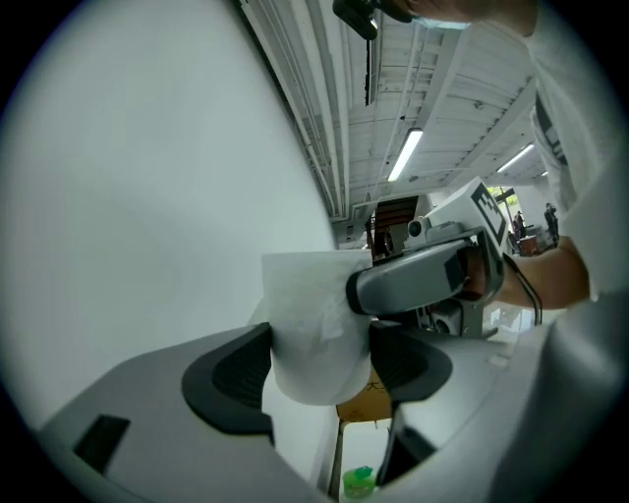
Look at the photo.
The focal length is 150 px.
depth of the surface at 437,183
9.8 feet
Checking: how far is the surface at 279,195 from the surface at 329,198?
7.3 feet
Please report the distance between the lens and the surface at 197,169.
0.7 feet
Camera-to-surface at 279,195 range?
2.1 feet
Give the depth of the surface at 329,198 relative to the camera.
8.9 feet
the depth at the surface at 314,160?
5.3 feet
